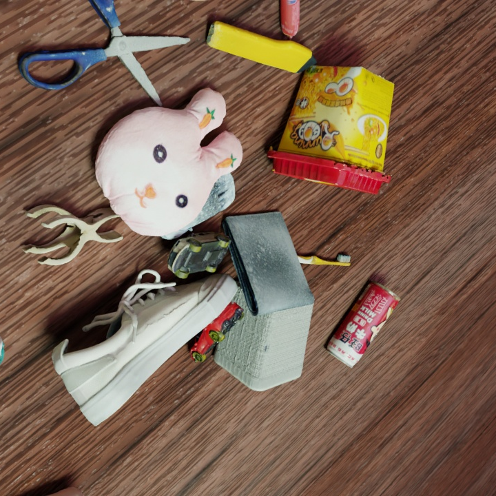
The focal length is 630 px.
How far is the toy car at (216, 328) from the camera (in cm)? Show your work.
Endpoints: (239, 306), (191, 358)
Actual span ≈ 8.4 cm
Apparent span = √((239 − 191)² + (358 − 306)²) = 71 px
Distance = focal length × actual span ÷ apparent span = 630 × 8.4 ÷ 71 = 74.5 cm
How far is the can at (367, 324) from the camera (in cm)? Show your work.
Endpoints: (386, 287), (337, 358)
Actual span ≈ 13.5 cm
Apparent span = √((386 − 337)² + (358 − 287)²) = 86 px
Distance = focal length × actual span ÷ apparent span = 630 × 13.5 ÷ 86 = 98.9 cm
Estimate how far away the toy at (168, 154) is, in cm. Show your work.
Endpoints: (103, 194), (241, 143)
Actual span ≈ 14.0 cm
Apparent span = √((241 − 103)² + (194 − 143)²) = 147 px
Distance = focal length × actual span ÷ apparent span = 630 × 14.0 ÷ 147 = 60.0 cm
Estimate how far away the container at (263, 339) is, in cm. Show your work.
Endpoints: (214, 361), (312, 304)
Actual span ≈ 14.3 cm
Apparent span = √((312 − 214)² + (361 − 304)²) = 113 px
Distance = focal length × actual span ÷ apparent span = 630 × 14.3 ÷ 113 = 79.7 cm
